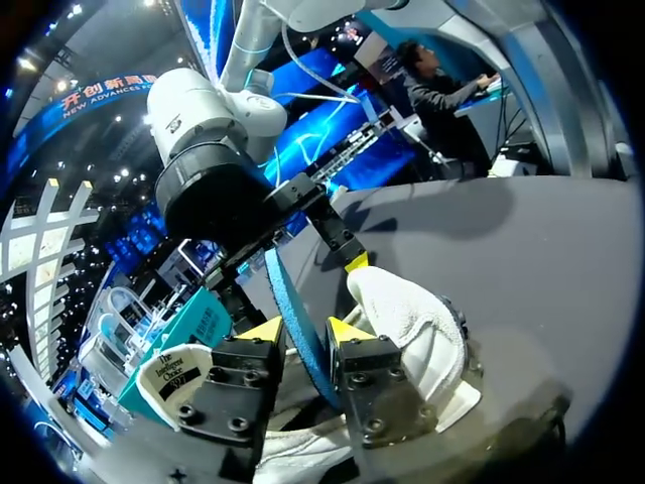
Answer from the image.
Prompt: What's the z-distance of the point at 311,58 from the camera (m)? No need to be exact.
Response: 1.90 metres.

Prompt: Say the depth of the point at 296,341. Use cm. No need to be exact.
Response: 9 centimetres.

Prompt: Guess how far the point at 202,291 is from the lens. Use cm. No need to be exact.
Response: 57 centimetres.

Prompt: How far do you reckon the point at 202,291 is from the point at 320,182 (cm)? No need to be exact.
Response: 201 centimetres.

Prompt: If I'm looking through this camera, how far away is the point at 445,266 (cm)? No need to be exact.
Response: 21 centimetres.

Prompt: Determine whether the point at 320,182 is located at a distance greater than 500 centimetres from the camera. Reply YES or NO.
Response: NO.

